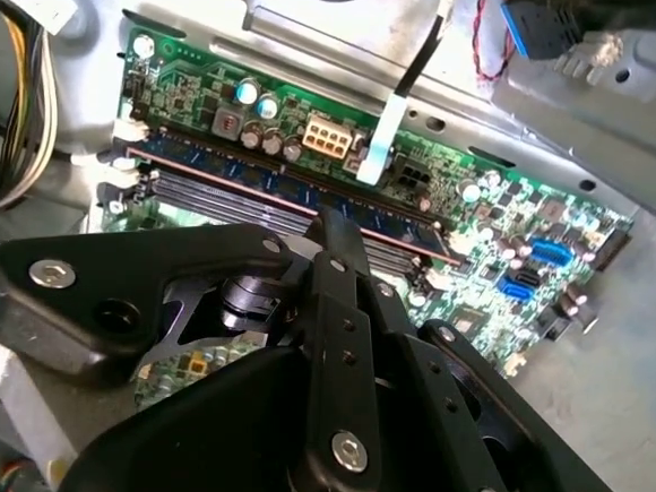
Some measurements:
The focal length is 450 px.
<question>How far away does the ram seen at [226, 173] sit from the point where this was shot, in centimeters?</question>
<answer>17.0 cm.</answer>
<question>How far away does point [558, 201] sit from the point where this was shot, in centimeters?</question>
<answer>21.3 cm.</answer>
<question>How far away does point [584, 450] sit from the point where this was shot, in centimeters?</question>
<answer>21.6 cm.</answer>
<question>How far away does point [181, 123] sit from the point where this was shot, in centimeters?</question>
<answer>18.7 cm.</answer>
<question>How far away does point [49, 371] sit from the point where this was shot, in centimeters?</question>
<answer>6.4 cm.</answer>
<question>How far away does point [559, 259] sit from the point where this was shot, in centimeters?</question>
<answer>22.7 cm.</answer>
